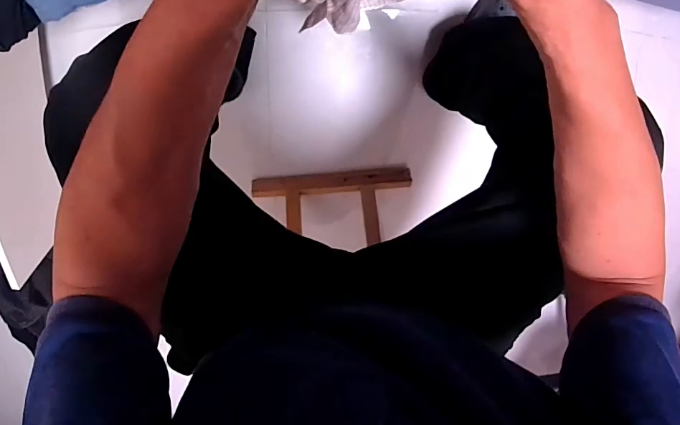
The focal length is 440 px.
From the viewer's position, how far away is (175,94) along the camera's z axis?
0.635 ft

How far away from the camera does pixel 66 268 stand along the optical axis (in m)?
0.236

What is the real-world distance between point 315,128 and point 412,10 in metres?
0.288

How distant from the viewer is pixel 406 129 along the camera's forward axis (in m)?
0.830

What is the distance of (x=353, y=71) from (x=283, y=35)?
0.478 ft

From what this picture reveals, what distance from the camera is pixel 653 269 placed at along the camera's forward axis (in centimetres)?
27.0

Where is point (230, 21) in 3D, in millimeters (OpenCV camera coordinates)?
(-49, -84, 178)

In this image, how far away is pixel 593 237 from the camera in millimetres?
275

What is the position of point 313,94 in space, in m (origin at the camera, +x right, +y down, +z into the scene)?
(-0.050, -0.218, 0.798)

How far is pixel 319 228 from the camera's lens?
3.447 feet

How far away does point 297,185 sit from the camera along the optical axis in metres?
0.836

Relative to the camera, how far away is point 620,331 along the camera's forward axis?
0.250 meters

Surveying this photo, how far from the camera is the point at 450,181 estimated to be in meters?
0.835

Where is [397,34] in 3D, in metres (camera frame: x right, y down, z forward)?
(0.104, -0.319, 0.744)
